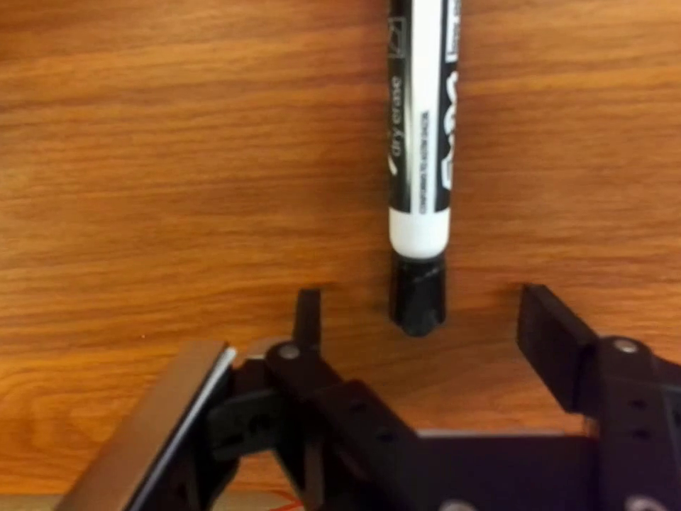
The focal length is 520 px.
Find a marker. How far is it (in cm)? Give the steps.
Pixel: (414, 288)
Endpoints: (389, 167), (452, 168)
Apparent size = sqrt((452 - 389)**2 + (168 - 167)**2) = 63 px
Physical size ~ 1.9 cm
Depth = focal length * physical size / apparent size = 520 * 1.9 / 63 = 15.7 cm
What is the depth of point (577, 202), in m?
0.169
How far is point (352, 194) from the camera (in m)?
0.170
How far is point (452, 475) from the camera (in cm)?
7.7
